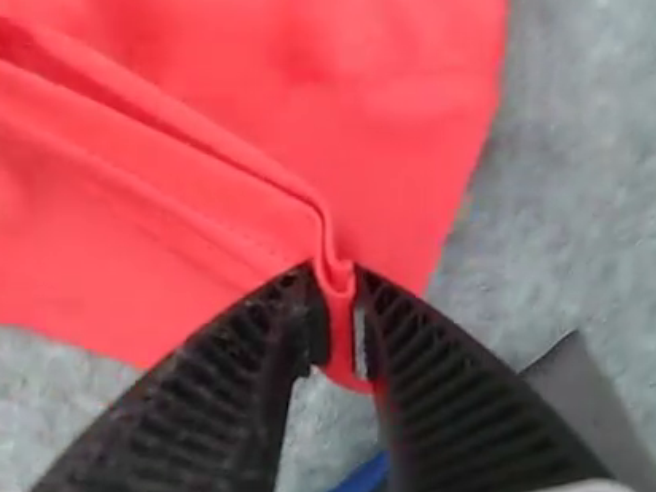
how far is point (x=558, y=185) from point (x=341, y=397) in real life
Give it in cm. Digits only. 10.2
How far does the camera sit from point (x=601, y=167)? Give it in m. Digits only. 0.241
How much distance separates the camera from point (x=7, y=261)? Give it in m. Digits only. 0.209
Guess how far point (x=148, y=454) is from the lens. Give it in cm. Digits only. 9.2
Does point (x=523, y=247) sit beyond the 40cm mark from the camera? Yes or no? no
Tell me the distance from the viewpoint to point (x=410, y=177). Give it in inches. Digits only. 8.1
